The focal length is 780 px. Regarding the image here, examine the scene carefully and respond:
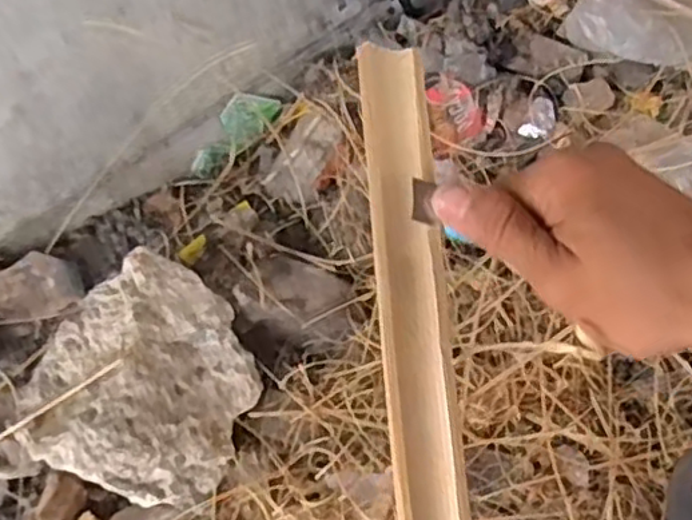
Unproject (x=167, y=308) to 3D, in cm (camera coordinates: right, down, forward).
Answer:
(-16.9, 5.0, 81.0)

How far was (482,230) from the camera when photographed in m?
0.313

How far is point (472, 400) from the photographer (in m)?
0.759

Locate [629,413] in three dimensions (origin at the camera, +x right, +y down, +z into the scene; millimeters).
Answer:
(287, 155, 741)

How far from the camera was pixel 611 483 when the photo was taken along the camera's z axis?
0.693 m

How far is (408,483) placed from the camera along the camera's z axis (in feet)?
0.976

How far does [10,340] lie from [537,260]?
0.736m

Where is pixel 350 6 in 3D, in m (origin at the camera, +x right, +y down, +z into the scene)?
(0.013, -0.296, 0.950)

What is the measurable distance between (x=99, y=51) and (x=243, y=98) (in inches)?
7.28

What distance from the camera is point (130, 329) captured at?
794mm

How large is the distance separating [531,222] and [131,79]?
64.8 cm

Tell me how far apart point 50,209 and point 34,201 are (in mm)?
24

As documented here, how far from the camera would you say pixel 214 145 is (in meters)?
0.995

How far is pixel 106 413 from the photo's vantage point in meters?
0.756

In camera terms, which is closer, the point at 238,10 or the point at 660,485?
the point at 660,485

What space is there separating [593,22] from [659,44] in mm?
84

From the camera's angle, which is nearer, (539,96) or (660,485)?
(660,485)

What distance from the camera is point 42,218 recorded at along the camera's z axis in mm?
926

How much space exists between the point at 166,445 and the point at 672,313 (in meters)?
0.587

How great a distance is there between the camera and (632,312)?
11.18 inches
